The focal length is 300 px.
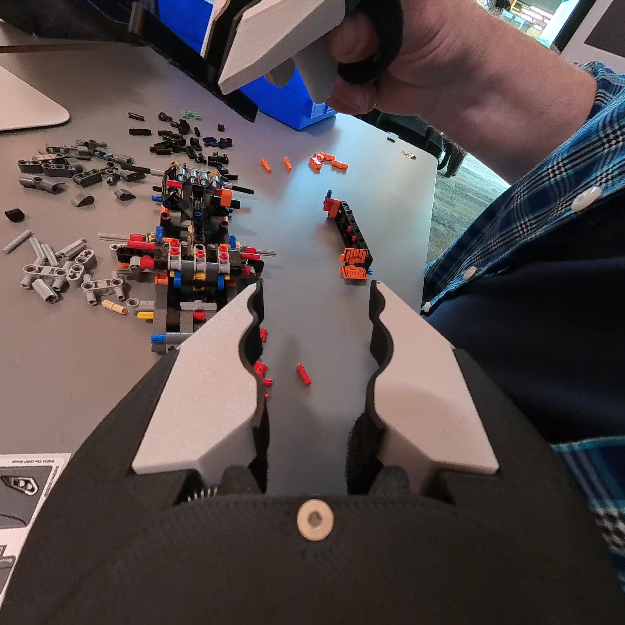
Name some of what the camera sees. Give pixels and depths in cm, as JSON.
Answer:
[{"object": "part-built model", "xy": [193, 244], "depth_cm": 21.7}, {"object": "short assembly", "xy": [350, 237], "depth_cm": 31.5}]

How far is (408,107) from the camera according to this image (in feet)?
0.755

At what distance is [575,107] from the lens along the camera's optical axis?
0.218 metres

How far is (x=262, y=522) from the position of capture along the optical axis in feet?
0.160

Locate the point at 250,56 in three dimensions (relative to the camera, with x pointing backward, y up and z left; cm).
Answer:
(-12.6, 10.8, 2.7)

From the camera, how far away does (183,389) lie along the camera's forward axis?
3.07 inches

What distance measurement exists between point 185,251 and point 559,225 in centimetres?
25.6

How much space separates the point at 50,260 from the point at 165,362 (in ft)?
0.613

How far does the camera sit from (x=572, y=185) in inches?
7.33

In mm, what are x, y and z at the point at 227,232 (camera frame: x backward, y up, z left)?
(-273, 73, 79)

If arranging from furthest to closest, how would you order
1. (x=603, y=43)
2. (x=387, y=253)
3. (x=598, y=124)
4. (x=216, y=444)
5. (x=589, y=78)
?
(x=603, y=43), (x=387, y=253), (x=589, y=78), (x=598, y=124), (x=216, y=444)

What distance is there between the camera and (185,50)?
0.369 ft

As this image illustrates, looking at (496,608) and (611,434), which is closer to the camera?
(496,608)

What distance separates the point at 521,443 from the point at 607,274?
0.446 ft

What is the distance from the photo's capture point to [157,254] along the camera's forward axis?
7.68 inches

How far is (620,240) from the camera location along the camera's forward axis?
0.152 m

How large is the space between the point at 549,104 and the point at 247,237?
0.261 meters

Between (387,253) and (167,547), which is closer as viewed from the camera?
(167,547)
